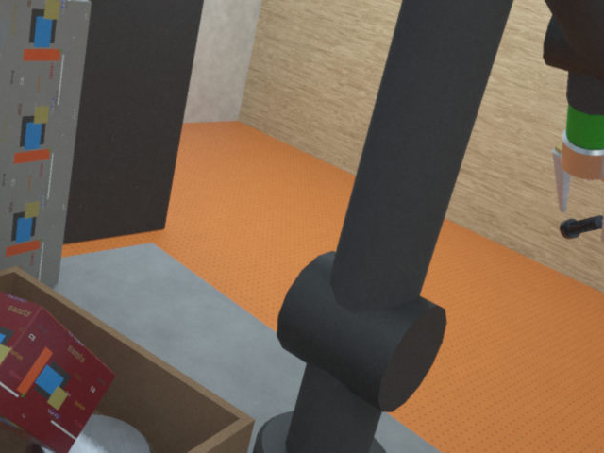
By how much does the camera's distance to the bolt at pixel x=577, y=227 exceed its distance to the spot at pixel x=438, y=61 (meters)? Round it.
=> 0.48
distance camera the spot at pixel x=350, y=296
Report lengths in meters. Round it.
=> 0.48
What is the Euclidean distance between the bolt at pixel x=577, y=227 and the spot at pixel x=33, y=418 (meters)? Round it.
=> 0.68
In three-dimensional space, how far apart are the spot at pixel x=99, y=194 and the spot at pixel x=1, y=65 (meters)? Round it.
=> 1.78
